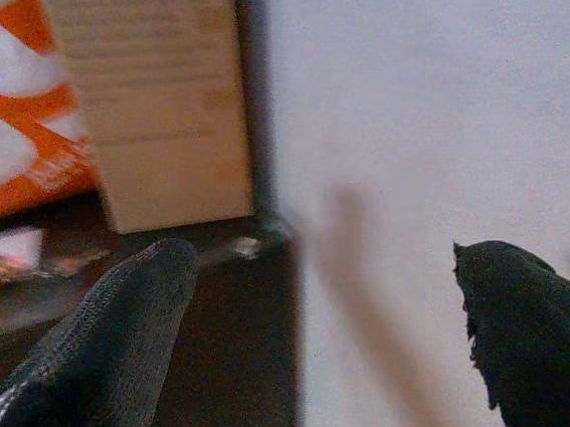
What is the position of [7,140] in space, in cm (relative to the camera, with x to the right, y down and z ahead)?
(-33.1, -8.8, 49.3)

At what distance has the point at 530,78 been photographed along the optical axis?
0.631 ft

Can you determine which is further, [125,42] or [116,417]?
[125,42]

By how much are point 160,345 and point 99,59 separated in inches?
15.93

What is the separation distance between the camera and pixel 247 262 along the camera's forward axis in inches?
19.48

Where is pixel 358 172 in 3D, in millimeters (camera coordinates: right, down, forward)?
(65, -36, 359)

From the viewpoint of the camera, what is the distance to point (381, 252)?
0.37 meters

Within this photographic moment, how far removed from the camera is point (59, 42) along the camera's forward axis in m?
0.39

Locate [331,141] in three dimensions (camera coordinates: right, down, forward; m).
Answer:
(0.044, -0.069, 0.386)

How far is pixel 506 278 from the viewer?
81 mm

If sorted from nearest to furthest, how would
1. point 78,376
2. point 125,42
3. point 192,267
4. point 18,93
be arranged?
point 78,376 < point 192,267 < point 125,42 < point 18,93

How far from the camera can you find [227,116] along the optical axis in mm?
466

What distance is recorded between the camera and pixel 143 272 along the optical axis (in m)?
0.08

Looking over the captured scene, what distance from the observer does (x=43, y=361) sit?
0.191ft

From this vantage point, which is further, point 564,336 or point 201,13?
point 201,13

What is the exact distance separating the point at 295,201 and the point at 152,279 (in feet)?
1.40

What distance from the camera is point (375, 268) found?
15.12 inches

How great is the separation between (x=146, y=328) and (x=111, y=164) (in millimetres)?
437

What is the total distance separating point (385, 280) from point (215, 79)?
0.27m

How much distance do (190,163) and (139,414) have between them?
436 millimetres

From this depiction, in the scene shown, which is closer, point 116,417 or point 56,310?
point 116,417

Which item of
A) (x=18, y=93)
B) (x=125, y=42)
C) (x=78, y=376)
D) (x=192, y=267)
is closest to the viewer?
(x=78, y=376)

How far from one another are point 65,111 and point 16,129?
2.29 inches
